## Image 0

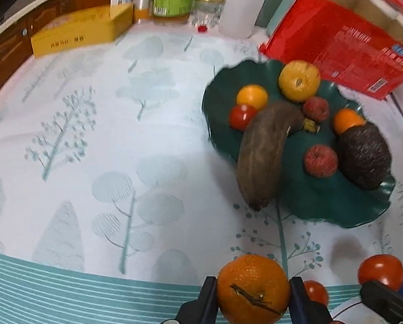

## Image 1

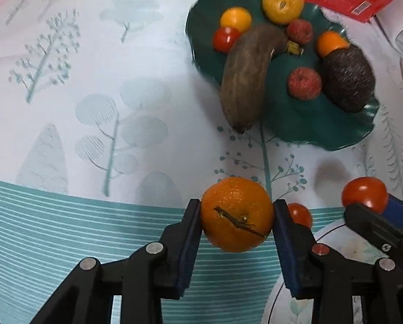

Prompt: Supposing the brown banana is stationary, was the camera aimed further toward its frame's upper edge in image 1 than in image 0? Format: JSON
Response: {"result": "no"}

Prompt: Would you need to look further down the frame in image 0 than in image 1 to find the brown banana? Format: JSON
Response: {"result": "yes"}

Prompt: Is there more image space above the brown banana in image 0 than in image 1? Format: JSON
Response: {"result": "yes"}

